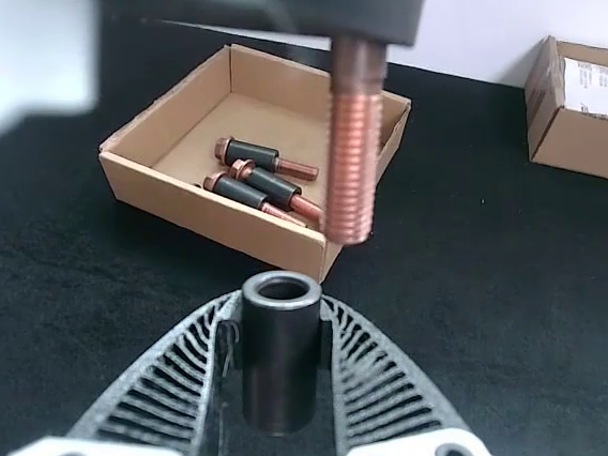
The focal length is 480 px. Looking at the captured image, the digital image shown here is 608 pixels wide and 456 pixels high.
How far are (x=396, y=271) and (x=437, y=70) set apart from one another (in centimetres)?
24.3

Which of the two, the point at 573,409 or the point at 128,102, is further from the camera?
the point at 128,102

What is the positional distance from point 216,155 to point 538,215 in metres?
0.235

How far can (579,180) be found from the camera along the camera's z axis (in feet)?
1.249

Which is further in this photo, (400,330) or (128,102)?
(128,102)

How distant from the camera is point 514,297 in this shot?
0.995 feet

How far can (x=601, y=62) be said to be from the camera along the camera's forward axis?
415 millimetres

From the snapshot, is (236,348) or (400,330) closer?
(236,348)

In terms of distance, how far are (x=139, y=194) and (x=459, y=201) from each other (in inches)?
8.80

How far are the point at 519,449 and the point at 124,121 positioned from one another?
13.69 inches

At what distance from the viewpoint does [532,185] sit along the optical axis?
0.374m

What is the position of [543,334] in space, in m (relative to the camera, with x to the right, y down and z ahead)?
(0.138, 0.062, 0.286)

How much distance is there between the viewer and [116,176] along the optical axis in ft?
0.992

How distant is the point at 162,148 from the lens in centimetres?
35.0

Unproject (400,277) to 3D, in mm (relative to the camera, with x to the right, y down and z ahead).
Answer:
(61, 31, 308)

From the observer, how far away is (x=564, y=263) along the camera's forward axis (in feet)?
1.062

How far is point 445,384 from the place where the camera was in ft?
0.861

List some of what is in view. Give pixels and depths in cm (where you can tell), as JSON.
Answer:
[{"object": "black sleeve", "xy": [280, 351], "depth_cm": 11.6}, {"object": "cardboard box", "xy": [213, 216], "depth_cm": 28.9}, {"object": "bolt", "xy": [346, 157]}]
